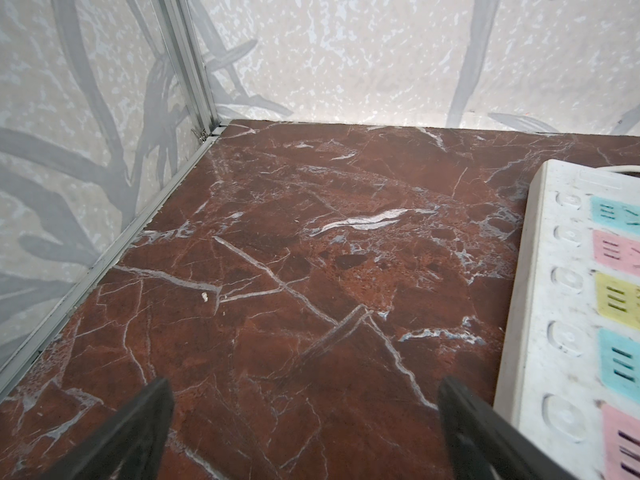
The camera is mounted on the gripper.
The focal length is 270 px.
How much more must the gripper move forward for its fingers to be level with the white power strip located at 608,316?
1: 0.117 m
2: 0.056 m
2: 0.056 m
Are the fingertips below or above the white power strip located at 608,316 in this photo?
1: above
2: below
2: below
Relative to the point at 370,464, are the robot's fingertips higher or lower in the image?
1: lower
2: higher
2: higher
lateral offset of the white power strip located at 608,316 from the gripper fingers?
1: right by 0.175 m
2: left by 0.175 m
1: right by 0.175 m
